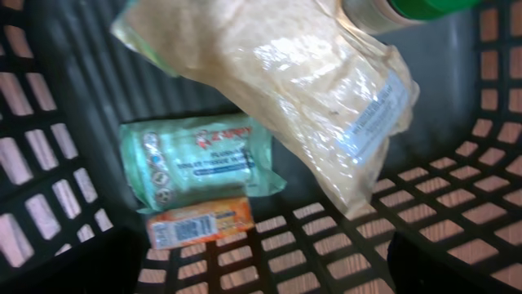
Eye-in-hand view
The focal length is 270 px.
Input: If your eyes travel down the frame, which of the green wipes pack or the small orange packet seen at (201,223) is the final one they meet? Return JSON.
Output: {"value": "the small orange packet"}
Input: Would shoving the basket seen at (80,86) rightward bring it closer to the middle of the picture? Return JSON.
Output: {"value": "yes"}
